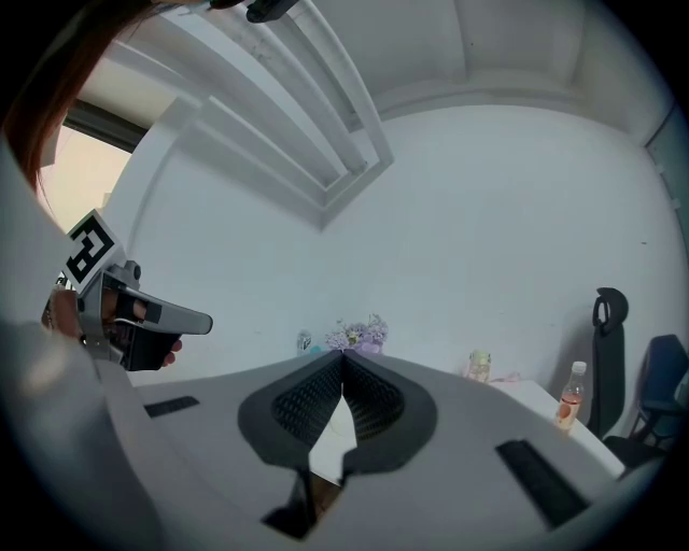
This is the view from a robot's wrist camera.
1. Let me know how far beyond point (235, 203) point (323, 255) sits along the viewing direction. Answer in inches.
18.2 in.
2. From the camera's point of view, is point (494, 280) or point (401, 242) farther away?
Point (401, 242).
3. farther from camera: point (396, 177) or point (396, 335)?
Point (396, 177).
4. what depth is point (319, 241) at
Answer in inches.
42.8 in.
5. How far apart are point (319, 241) and point (401, 242) in real space, point to point in inches?
21.3 in.
